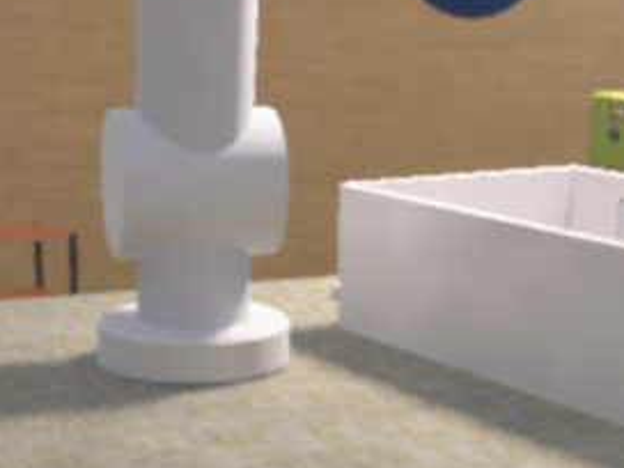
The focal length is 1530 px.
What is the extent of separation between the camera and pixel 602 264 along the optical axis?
1.000 m

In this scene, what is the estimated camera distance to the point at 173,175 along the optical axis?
107.3 cm

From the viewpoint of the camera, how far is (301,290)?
142.0 centimetres

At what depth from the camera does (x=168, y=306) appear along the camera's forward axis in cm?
110.7

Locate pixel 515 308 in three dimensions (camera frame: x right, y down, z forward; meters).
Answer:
(0.144, 0.053, 1.079)

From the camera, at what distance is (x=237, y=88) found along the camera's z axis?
1079mm

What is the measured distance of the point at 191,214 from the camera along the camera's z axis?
108.2cm

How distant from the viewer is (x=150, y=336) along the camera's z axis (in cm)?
108.6

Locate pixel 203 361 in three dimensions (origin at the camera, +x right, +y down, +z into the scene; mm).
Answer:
(-76, 90, 1081)

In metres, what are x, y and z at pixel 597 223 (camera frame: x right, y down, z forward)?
(0.257, -0.010, 1.364)

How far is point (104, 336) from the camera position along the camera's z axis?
1.114 metres

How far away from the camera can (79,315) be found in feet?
4.288
